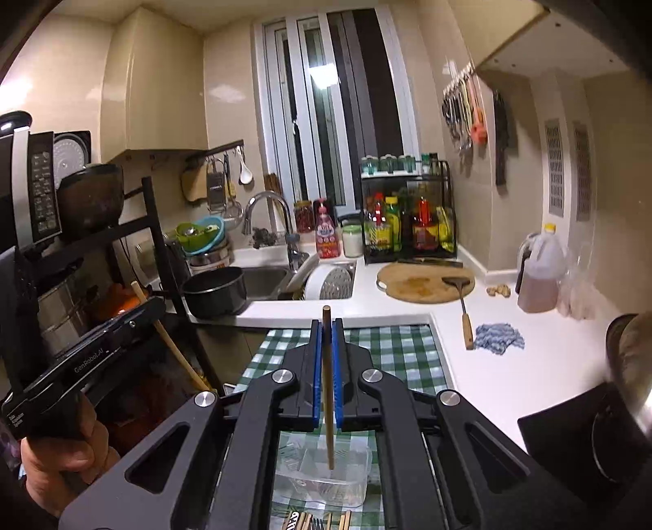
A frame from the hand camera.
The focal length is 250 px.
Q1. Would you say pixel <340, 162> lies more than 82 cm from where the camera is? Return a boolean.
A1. true

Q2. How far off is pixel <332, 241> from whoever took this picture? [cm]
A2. Pixel <332, 241> is at a depth of 115.5 cm.

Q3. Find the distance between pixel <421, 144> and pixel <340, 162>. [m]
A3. The real-world distance between pixel <421, 144> and pixel <340, 162> is approximately 0.414 m.

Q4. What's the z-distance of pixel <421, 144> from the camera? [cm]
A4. The distance between the lens and pixel <421, 144> is 101.4 cm.

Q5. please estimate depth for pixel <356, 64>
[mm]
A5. The distance from the camera to pixel <356, 64> is 964 mm.

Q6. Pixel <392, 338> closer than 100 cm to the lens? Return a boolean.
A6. true

